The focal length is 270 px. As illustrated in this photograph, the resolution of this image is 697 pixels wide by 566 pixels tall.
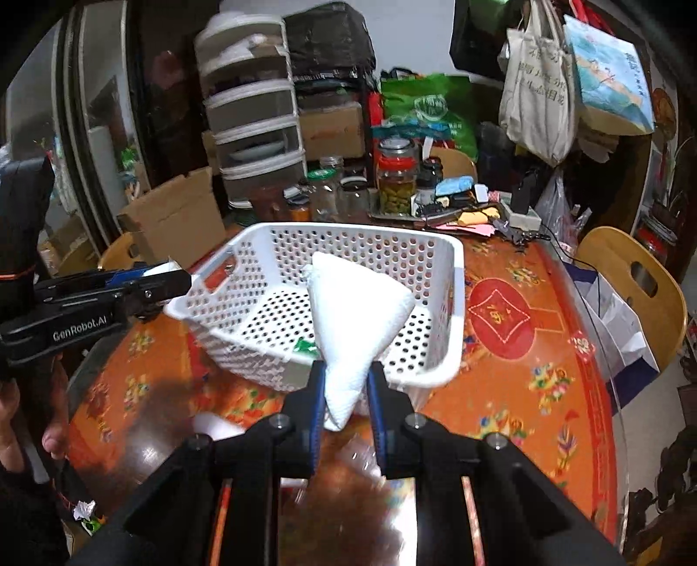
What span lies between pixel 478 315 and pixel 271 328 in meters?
0.31

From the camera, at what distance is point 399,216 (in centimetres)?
59.6

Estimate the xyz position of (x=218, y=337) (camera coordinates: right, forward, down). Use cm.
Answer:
(-11.9, 23.1, 3.7)

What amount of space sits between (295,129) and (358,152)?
426mm

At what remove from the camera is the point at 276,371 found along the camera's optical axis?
0.24 meters

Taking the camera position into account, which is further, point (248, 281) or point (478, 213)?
point (478, 213)

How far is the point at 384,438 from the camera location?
2.81 inches

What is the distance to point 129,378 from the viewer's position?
33.3 cm

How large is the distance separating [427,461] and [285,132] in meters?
0.71

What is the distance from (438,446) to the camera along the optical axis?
63mm

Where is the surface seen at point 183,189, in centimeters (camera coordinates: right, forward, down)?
(-36.4, 48.7, -24.8)

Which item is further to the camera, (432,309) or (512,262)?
(512,262)

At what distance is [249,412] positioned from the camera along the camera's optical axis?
0.29 m

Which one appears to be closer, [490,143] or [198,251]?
[198,251]

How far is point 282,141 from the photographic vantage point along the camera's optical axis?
0.58 meters

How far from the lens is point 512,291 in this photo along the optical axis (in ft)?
1.31

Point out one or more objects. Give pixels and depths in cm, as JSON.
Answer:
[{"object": "folded white cloth", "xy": [357, 314], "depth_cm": 13.2}, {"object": "orange floral cover", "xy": [523, 348], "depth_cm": 31.2}]

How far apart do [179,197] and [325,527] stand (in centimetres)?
64.2
